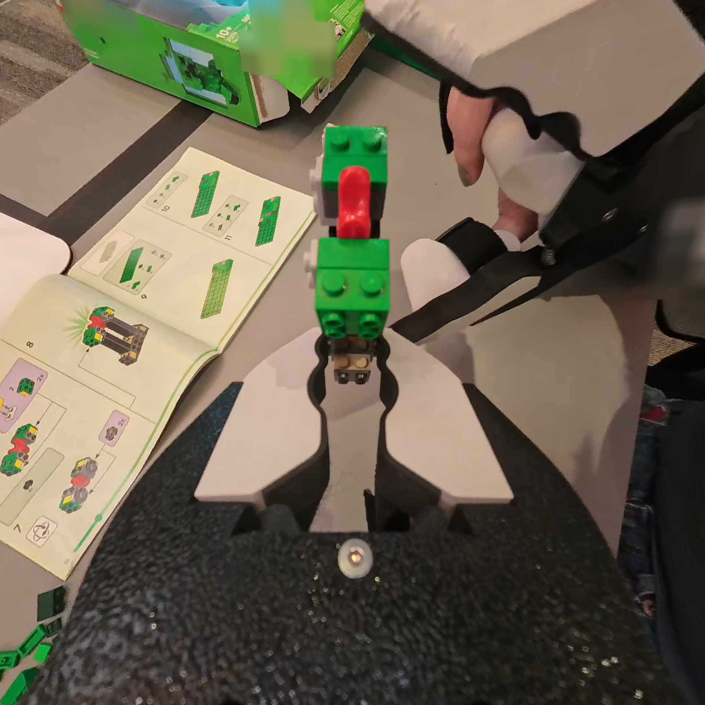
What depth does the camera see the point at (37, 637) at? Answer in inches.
Its depth is about 7.7 in.

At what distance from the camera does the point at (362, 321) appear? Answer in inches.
2.6 in, roughly.

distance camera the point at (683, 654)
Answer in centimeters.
Around 21.9 cm.

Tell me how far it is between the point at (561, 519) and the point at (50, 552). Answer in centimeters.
That's roughly 31.9 cm.

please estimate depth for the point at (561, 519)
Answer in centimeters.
Close to 5.9 cm.

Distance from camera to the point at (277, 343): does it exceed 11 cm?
Yep

